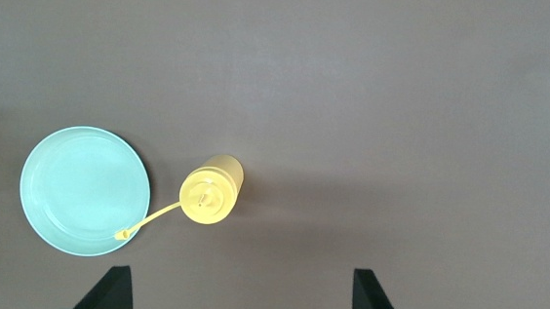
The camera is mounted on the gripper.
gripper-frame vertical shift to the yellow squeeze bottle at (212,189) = down by 22 mm
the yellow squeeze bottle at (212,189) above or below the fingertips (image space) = above
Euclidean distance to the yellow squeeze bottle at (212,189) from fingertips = 255 mm
